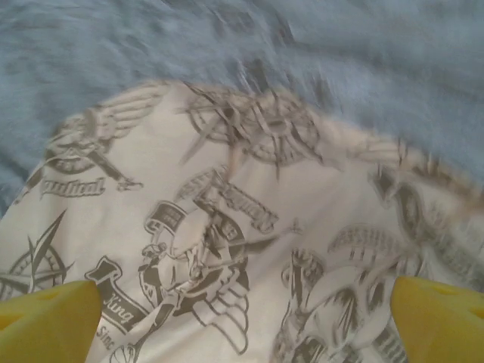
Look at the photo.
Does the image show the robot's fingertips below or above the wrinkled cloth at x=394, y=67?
In the image, the robot's fingertips are below the wrinkled cloth at x=394, y=67.
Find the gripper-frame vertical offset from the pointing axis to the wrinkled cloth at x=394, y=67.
Move 52 millimetres up.
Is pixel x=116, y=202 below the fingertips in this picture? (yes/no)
No.
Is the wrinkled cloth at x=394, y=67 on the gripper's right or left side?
For the wrinkled cloth at x=394, y=67, it's right.
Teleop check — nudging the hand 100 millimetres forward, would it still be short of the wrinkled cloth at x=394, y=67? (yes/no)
yes
